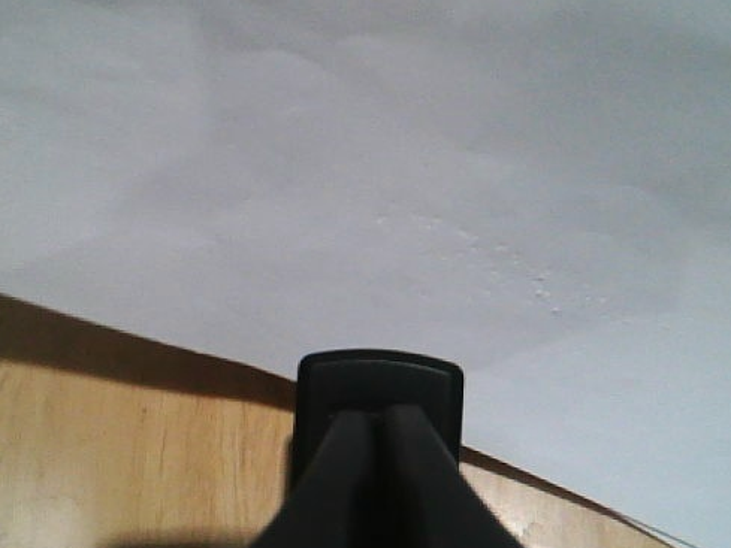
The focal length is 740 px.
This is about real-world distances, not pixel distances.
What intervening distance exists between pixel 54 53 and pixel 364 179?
12.2 centimetres

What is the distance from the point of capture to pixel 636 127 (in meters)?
0.255

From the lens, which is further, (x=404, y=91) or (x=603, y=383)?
(x=404, y=91)

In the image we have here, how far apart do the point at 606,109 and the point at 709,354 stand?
91 millimetres

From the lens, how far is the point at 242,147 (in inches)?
10.06

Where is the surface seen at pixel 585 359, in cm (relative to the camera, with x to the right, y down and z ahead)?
(6.7, 2.6, 22.5)

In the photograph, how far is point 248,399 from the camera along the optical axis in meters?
0.224

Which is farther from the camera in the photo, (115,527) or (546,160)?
(546,160)

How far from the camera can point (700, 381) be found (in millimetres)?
220

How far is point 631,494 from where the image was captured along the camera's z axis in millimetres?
209

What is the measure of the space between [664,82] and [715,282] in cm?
7.6

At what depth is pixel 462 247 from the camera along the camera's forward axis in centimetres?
24.0

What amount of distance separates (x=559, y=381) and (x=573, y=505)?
36 millimetres

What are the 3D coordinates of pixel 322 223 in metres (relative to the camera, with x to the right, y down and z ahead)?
(-0.015, -0.017, 0.244)

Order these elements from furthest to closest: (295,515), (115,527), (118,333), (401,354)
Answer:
(118,333) → (115,527) → (401,354) → (295,515)

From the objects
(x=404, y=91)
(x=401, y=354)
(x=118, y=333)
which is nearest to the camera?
(x=401, y=354)

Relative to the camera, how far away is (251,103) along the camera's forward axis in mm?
264

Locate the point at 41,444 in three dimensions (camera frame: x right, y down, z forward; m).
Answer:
(-0.096, 0.051, 0.222)

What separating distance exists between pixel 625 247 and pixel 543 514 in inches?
3.47

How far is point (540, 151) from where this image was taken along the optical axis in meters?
0.252

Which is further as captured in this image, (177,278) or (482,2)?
(482,2)

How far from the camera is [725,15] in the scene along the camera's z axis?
271mm

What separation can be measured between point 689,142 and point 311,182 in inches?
5.08
